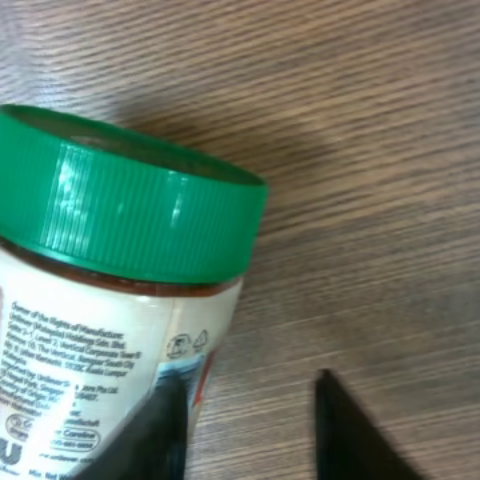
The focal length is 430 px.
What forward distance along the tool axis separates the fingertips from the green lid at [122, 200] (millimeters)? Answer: The gripper's remaining advance to be level with the green lid at [122, 200] is 6 mm.
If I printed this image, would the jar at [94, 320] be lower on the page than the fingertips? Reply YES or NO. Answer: NO.
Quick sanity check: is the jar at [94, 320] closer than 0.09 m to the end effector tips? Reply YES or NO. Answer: YES
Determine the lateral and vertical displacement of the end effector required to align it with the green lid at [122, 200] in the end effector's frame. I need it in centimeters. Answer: In the tool frame, pointing the fingers straight at the green lid at [122, 200] calls for a shift of 2.4 cm left and 4.3 cm up.
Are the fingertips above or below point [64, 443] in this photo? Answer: The fingertips appear above point [64, 443] in the photo.
